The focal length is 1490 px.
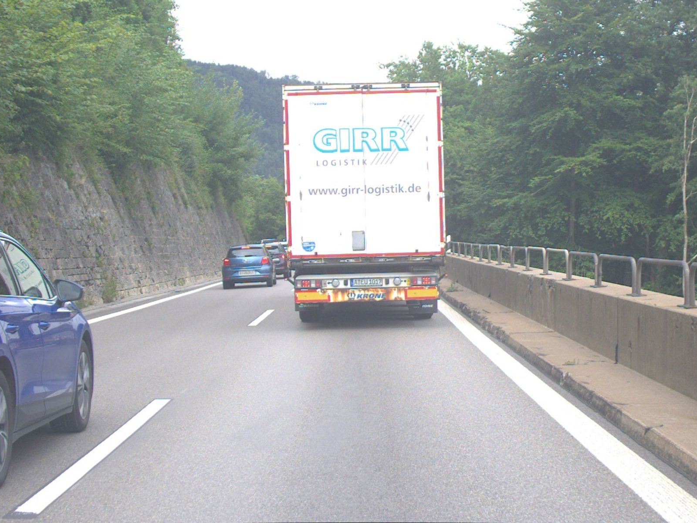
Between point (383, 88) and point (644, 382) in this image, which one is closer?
point (644, 382)

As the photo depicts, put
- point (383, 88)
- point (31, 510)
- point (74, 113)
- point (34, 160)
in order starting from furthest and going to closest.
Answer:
point (74, 113)
point (34, 160)
point (383, 88)
point (31, 510)

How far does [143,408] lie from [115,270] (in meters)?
26.4

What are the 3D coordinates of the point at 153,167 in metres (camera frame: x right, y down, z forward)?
(-7.06, -3.39, 54.06)

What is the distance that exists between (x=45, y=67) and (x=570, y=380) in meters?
21.4

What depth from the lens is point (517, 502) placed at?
28.0ft

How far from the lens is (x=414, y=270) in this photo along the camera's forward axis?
81.0 feet

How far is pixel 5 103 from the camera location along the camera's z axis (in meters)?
28.6

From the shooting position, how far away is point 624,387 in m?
13.5

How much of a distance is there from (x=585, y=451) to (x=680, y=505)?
2.13 meters

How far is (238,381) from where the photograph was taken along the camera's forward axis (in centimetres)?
1587

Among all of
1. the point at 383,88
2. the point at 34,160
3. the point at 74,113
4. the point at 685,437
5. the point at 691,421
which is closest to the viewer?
the point at 685,437

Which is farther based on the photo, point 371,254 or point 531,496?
point 371,254

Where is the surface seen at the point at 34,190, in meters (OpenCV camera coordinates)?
(-6.90, -1.54, 32.84)

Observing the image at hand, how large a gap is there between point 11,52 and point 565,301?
478 inches

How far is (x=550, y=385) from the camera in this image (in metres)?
15.0

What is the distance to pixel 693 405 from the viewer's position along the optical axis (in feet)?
39.4

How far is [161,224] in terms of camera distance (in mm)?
51241

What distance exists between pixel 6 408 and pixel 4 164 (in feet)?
73.2

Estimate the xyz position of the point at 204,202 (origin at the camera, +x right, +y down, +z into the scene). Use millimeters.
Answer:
(-6584, -2668, 68205)

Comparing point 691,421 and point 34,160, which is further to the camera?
point 34,160

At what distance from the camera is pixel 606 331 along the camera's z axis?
678 inches

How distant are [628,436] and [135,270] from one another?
32354 mm
